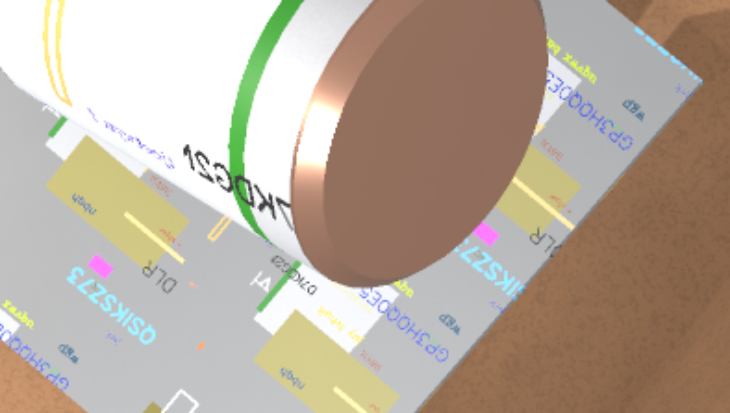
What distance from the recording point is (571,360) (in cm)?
58.7

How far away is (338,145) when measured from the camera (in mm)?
377

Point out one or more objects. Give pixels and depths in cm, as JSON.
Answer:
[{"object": "can", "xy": [269, 41], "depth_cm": 38.1}]

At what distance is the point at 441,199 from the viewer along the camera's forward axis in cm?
41.0

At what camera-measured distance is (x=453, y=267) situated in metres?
0.493
